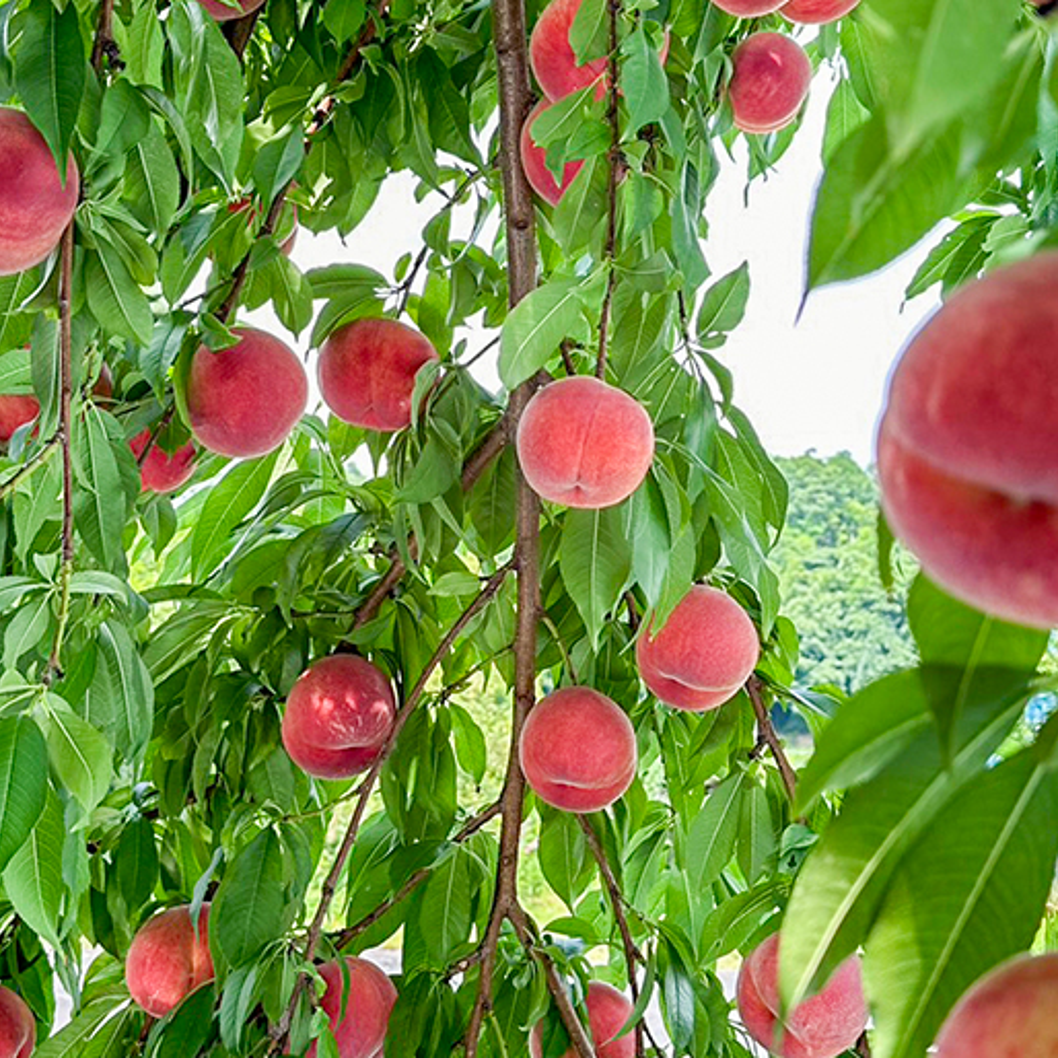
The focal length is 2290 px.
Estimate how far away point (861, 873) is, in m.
0.57
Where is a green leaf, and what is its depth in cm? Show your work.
Location: (871, 853)
Opposite edges: (781, 993), (1017, 702)
Size in the image = √((1017 − 781)² + (993 − 702)²) = 375 px
True size ≈ 9.3 cm
Depth = focal length × true size ÷ size in the image = 2290 × 9.3 ÷ 375 = 56.8 cm
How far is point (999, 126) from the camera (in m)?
0.53
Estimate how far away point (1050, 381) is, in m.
0.46
